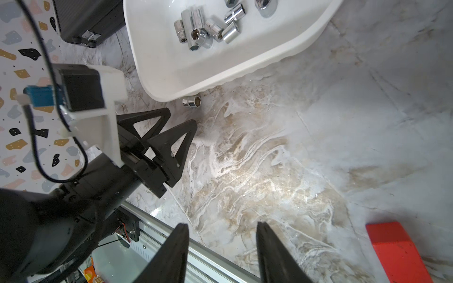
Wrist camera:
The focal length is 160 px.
[request] Give me the side offset to the white storage box @ (171, 73), measured from the fingertips.
[reply] 90 mm left.
[request] Which direction and how far sideways to align the fingertips with the aluminium rail @ (156, 225)?
[reply] 164 mm left.
[request] To aim straight at the white storage box @ (171, 73), how far up or down in the tool frame should the gripper travel?
[reply] 62 mm up.
